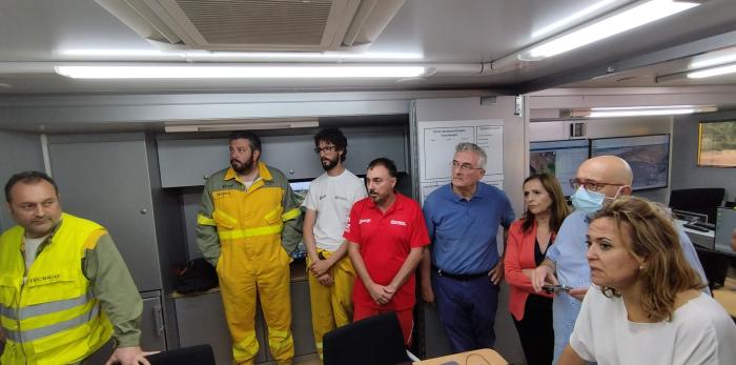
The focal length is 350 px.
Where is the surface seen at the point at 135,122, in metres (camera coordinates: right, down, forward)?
(-1.44, -0.37, 2.19)

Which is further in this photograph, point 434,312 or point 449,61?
point 434,312

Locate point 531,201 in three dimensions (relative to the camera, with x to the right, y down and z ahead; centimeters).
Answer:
(94, 11, 204)

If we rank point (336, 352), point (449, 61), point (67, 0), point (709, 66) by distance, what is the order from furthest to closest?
point (709, 66) > point (449, 61) > point (336, 352) > point (67, 0)

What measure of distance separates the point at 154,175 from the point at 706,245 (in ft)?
13.6

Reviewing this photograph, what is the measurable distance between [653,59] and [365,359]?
2.00m

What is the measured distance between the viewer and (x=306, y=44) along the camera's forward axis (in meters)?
1.12

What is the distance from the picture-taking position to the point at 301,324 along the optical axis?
9.38 feet

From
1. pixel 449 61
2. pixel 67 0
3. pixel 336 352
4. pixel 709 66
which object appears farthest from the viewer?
pixel 709 66

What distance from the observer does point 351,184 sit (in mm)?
2584

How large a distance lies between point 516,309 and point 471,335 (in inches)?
16.6

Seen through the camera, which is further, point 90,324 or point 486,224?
point 486,224

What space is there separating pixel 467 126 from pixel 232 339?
236cm

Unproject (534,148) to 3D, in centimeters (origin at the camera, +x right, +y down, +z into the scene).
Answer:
(180, -36, 383)

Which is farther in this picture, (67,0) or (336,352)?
(336,352)

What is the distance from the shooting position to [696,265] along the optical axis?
1.31 meters

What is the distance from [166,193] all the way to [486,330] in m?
2.58

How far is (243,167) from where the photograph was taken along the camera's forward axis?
2490mm

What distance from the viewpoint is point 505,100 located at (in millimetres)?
2689

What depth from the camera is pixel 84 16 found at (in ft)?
3.47

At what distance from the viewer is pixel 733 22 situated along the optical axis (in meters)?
1.38

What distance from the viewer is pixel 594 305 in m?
1.27

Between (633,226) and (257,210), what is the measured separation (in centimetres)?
212
